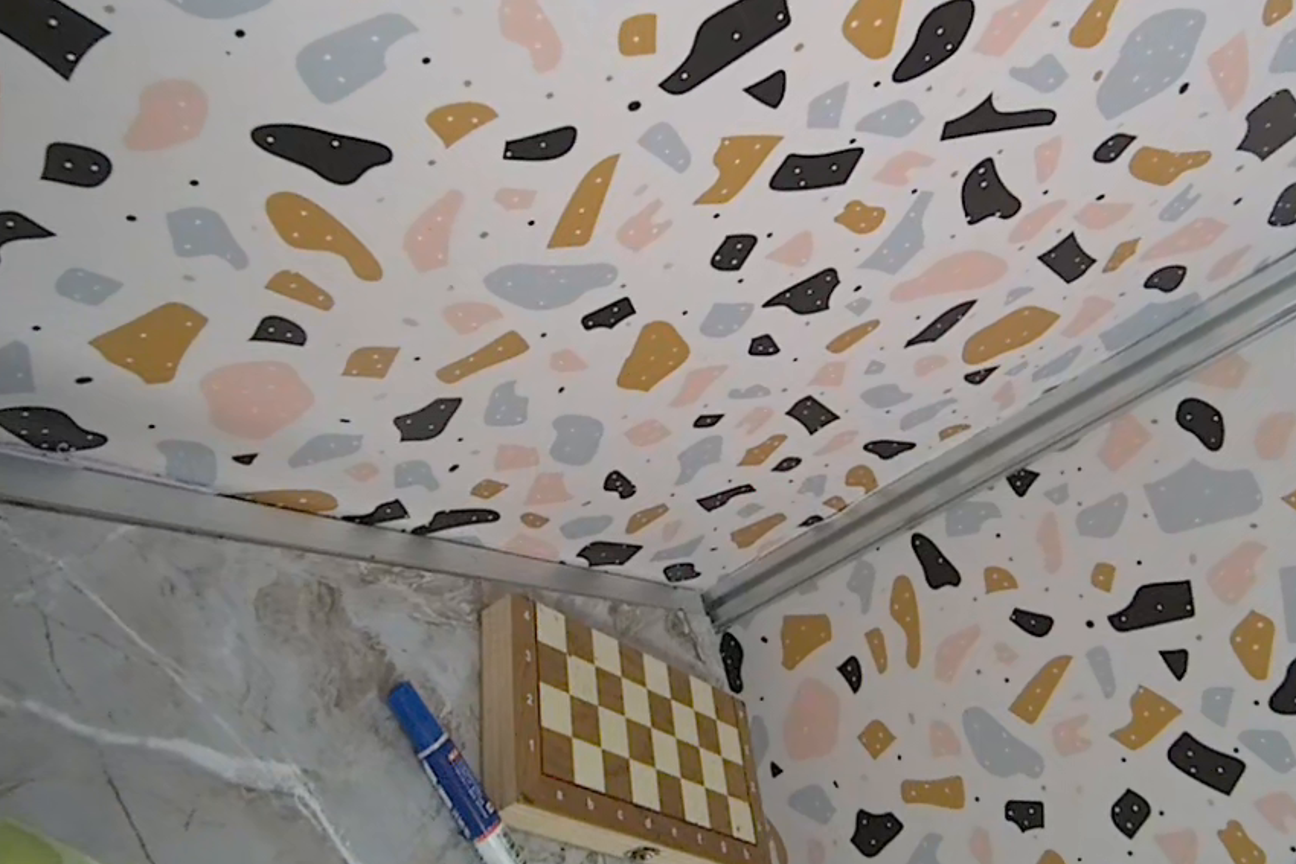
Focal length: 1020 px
<question>Hey, can you tell me if the wooden chessboard seen at (621,755) is narrower than 22 cm?</question>
<answer>Yes.</answer>
<question>Imagine sliding the blue marker seen at (429,735) to where the wooden chessboard seen at (621,755) is: how far left/right, up/down and forward/back does it go, by the camera's axes?</question>
<answer>9.6 cm right, 4.1 cm down, 8.9 cm forward.</answer>
